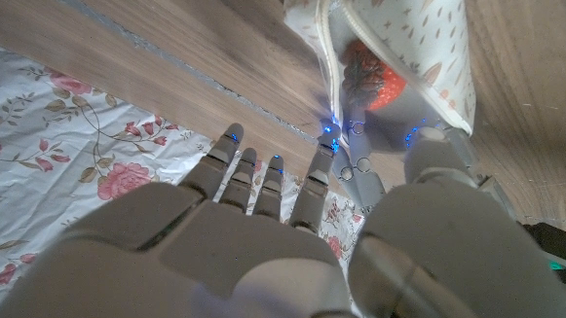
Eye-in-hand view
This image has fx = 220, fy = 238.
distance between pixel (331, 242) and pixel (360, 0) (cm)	68.5
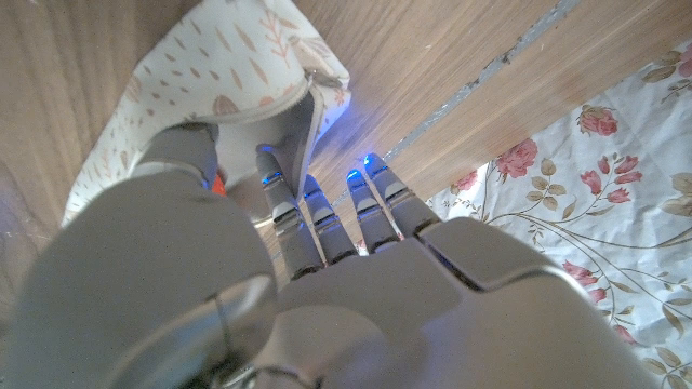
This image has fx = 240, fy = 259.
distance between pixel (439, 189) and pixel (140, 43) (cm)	46.4
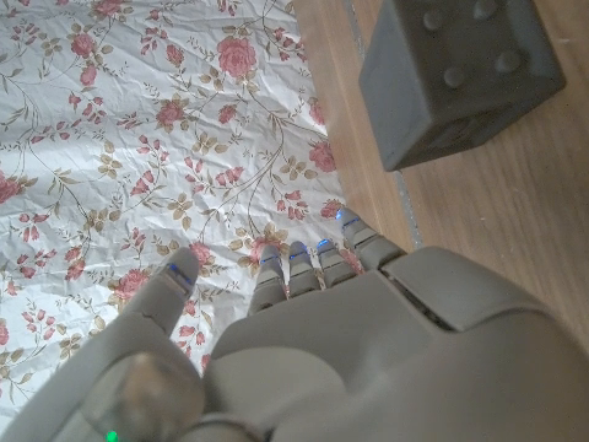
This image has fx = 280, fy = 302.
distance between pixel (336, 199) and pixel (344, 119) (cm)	15.8
